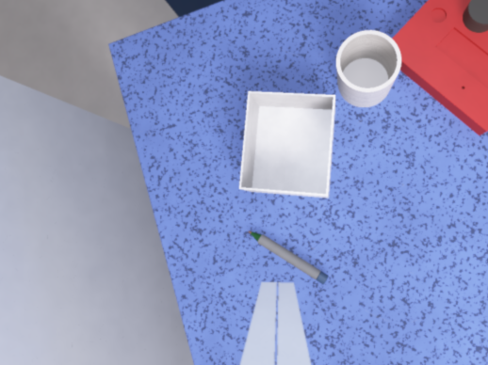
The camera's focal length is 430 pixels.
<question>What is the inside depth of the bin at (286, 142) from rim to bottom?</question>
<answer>about 6.8 cm</answer>
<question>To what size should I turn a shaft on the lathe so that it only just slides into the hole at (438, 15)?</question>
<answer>about 2.0 cm</answer>
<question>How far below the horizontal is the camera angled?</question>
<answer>about 77°</answer>
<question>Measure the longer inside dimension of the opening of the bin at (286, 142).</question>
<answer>about 11.7 cm</answer>
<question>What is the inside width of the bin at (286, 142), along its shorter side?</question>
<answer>about 10.2 cm</answer>
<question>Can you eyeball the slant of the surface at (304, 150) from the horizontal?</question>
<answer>about 0°</answer>
